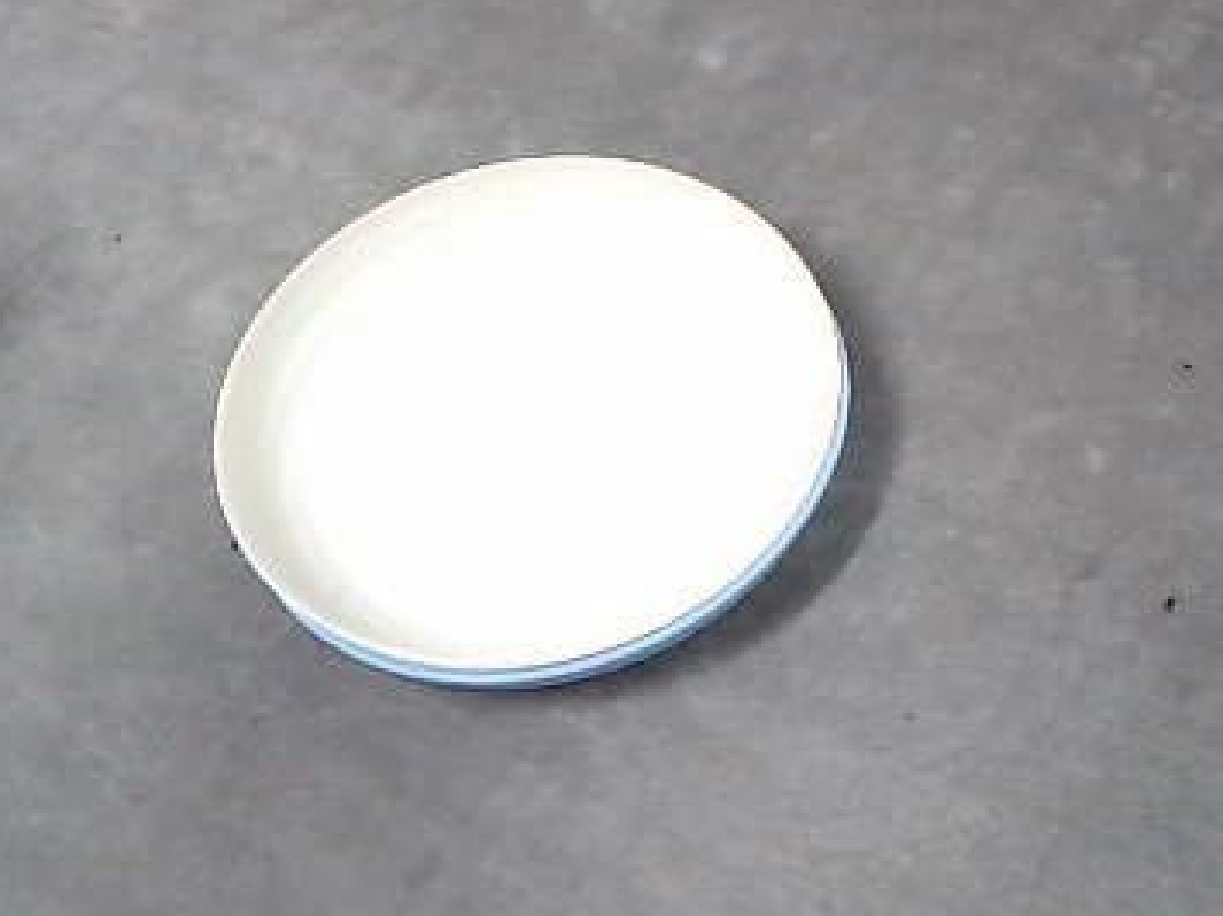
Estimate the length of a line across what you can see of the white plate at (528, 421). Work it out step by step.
Real size: about 19.8 cm
Opposite edges: (254, 560), (812, 281)
Apparent size = sqrt((812 - 254)^2 + (560 - 281)^2) = 624 px
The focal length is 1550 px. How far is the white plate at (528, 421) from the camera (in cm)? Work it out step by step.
Depth = focal length * real size / apparent size = 1550 * 19.8 / 624 = 49.2 cm
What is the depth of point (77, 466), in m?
0.57
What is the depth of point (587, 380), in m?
0.52
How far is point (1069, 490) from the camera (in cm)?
46.5
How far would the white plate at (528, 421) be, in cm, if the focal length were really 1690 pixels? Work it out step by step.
Depth = focal length * real size / apparent size = 1690 * 19.8 / 624 = 53.6 cm
